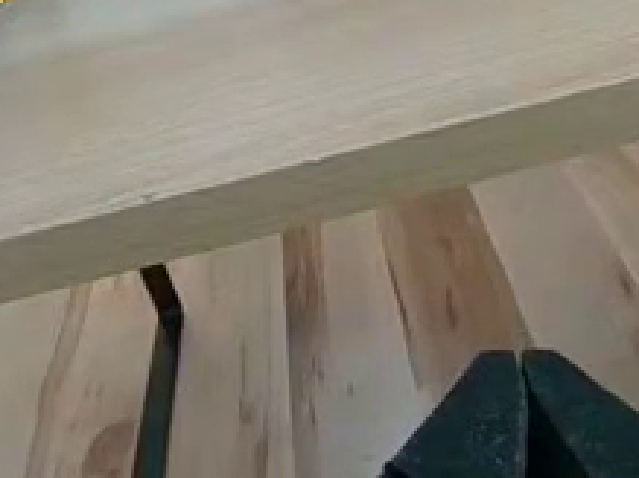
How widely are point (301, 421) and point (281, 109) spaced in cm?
17.4

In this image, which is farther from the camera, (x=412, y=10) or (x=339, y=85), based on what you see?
(x=412, y=10)

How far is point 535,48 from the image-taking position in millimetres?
173

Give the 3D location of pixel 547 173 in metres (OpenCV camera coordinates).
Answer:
(0.104, -0.030, 0.422)

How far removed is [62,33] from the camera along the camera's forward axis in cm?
25.3

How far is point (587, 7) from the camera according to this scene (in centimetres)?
18.2

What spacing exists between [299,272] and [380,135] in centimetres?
25.2

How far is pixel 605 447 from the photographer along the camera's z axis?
3.01 inches

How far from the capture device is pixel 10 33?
263 mm

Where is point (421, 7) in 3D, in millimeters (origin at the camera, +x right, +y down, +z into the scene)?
(23, -51, 206)

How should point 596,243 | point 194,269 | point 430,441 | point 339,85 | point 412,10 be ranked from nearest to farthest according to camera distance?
point 430,441 < point 339,85 < point 412,10 < point 596,243 < point 194,269

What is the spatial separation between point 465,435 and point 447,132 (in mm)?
84

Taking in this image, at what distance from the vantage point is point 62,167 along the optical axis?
181mm

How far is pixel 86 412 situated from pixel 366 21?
217 mm

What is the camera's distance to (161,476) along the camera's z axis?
0.322 meters

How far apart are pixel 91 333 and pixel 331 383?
122 mm

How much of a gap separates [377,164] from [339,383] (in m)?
0.192

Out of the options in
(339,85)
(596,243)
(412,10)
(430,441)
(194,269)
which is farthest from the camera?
(194,269)

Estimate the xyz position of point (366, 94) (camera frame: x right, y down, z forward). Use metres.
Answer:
(0.009, -0.027, 0.174)

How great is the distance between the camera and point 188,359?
0.377m

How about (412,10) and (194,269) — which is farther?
(194,269)

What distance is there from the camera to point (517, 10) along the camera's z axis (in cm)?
19.0
